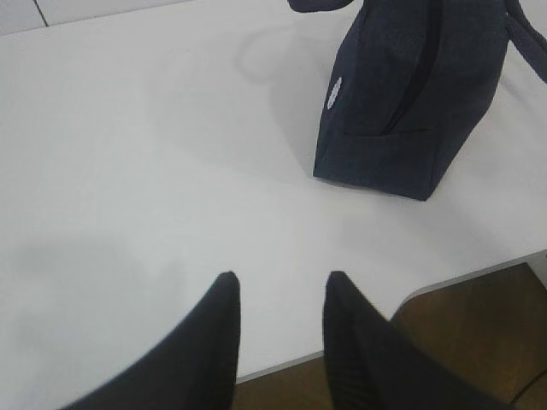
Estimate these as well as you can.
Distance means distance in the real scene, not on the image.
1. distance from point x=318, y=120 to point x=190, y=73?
about 18.7 centimetres
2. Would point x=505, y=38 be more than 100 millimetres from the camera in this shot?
yep
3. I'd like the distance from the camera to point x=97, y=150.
about 47.1 centimetres
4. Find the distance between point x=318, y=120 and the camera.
about 49.3 centimetres
